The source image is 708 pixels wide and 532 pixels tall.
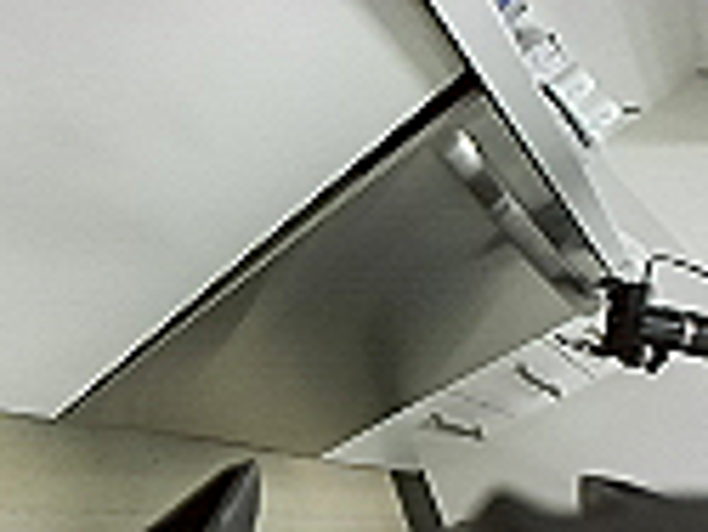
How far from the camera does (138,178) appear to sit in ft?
1.589

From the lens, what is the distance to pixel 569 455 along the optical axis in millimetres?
1345

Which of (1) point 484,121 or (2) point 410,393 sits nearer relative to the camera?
(1) point 484,121

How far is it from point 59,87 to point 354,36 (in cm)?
24.4

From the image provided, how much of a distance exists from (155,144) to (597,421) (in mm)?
1292

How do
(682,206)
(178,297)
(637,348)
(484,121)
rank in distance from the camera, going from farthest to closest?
(682,206) → (637,348) → (178,297) → (484,121)

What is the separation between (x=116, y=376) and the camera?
722 millimetres

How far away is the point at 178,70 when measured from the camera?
0.418 m

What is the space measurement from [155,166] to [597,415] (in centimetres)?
127.8

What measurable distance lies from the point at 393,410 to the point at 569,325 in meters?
0.398

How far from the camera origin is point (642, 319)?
76.7 centimetres

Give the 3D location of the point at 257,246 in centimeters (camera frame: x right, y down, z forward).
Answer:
(-11.2, -2.3, 59.4)

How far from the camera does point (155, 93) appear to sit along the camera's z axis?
1.401 feet

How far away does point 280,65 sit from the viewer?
17.11 inches

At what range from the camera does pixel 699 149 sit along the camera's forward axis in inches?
57.31

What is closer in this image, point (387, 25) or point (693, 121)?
point (387, 25)

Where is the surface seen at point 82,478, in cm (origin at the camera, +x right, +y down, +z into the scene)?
(-44.2, 34.6, 81.8)

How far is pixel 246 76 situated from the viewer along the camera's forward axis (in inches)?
17.10

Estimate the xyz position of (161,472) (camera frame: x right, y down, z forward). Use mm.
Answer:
(-356, 382, 935)

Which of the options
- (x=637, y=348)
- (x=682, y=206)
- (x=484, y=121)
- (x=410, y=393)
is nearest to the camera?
(x=484, y=121)

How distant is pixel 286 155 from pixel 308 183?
0.151 ft

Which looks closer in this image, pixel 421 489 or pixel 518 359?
pixel 518 359

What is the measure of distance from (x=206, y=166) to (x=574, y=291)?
62.9cm
